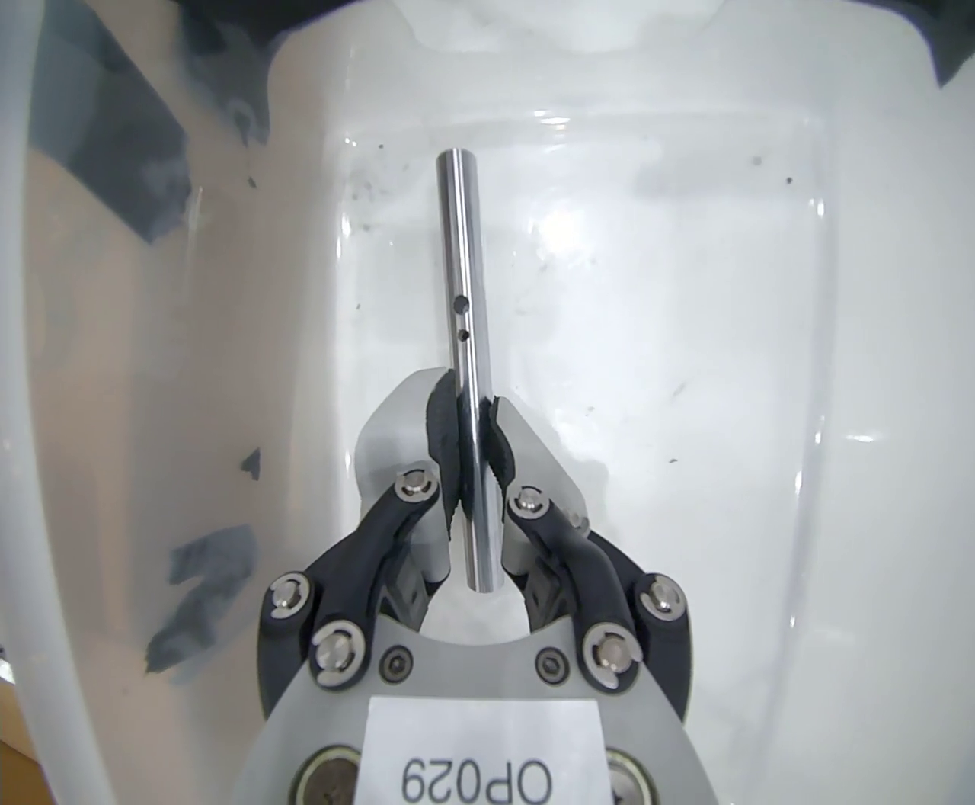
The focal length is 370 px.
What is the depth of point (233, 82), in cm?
9.0
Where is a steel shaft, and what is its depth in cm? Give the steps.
Location: (463, 267)
Endpoints: (455, 148), (487, 592)
Apparent size = √((487 - 455)² + (592 - 148)²) = 445 px
True size ≈ 15.3 cm
Distance from the camera = focal length · true size / apparent size = 370 · 15.3 / 445 = 12.7 cm
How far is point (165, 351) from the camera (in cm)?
7.8
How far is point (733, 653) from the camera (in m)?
0.132
